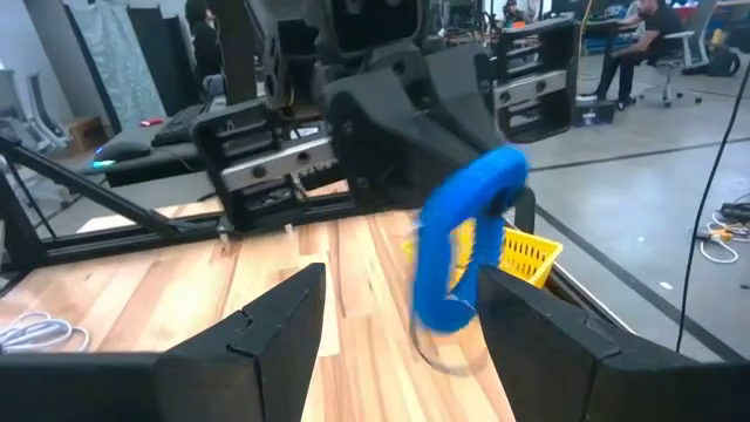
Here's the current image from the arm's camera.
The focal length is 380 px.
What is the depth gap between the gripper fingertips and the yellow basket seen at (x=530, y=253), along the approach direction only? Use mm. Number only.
312
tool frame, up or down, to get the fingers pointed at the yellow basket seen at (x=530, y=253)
down
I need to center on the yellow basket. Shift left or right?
right
